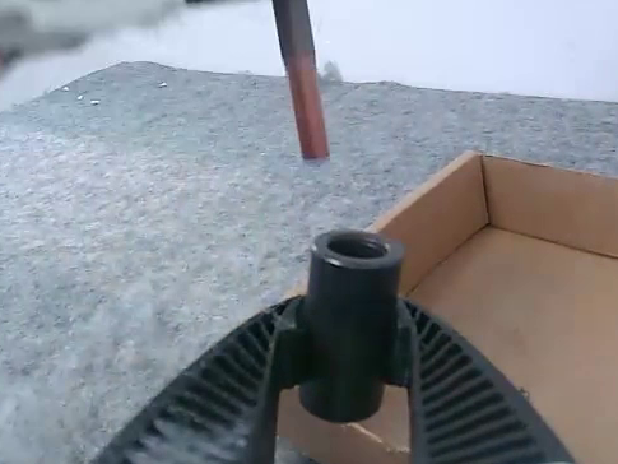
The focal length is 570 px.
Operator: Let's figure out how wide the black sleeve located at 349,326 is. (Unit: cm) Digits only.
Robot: 1.9
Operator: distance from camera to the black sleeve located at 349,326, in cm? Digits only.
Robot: 10.8
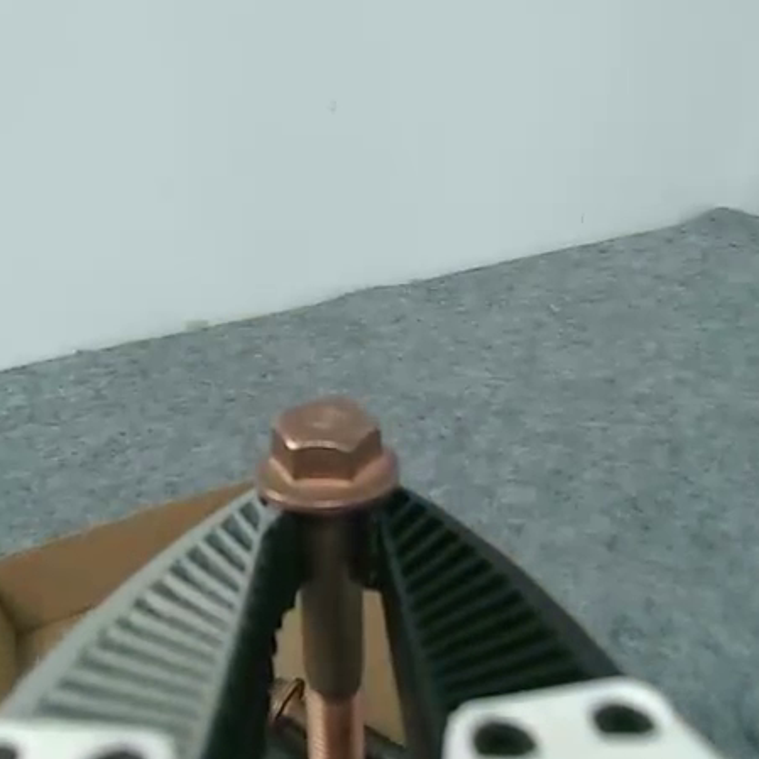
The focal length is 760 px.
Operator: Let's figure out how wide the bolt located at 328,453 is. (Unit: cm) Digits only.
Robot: 1.8
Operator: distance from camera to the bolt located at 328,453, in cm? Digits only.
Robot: 10.2
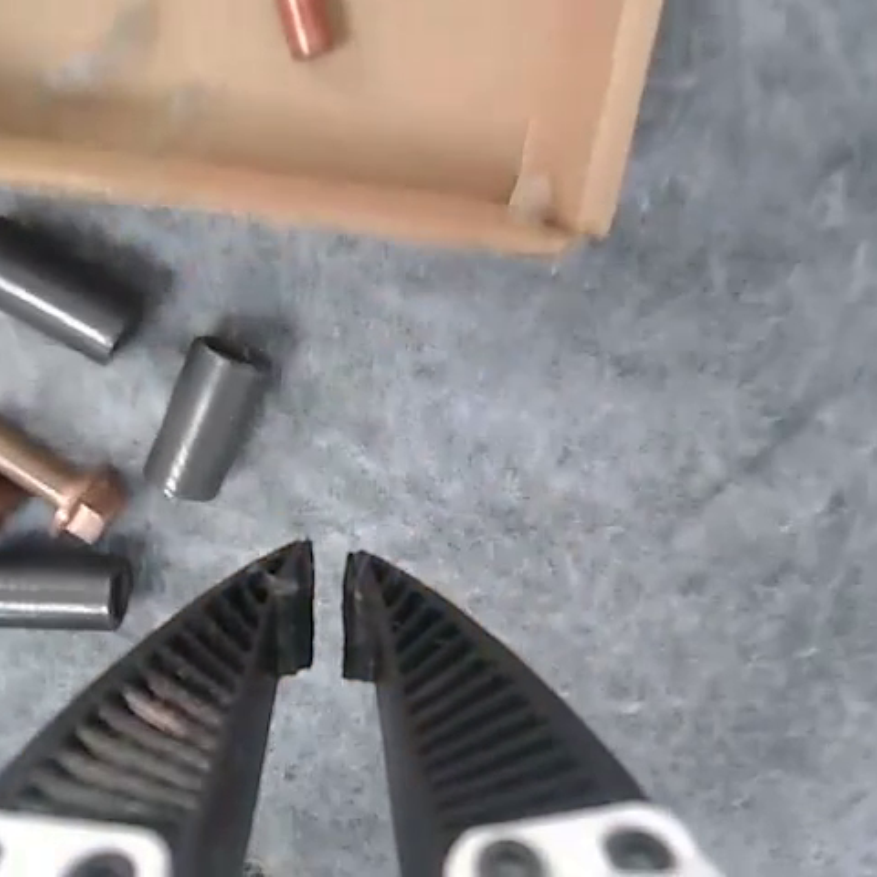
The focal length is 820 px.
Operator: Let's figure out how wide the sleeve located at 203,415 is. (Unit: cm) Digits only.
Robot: 1.9
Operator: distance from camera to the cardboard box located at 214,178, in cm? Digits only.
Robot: 15.8
